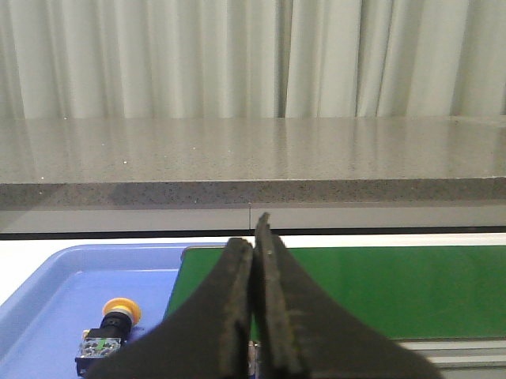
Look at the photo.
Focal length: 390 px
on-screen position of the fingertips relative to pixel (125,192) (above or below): below
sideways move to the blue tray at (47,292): left by 23.4 cm
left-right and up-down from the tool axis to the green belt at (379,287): right by 12.2 cm, down by 15.8 cm
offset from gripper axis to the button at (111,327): left by 13.1 cm, down by 19.4 cm
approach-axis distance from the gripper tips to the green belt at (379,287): 20.9 cm
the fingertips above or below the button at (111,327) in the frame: above
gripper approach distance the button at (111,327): 20.1 cm
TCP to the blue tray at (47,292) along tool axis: 28.4 cm
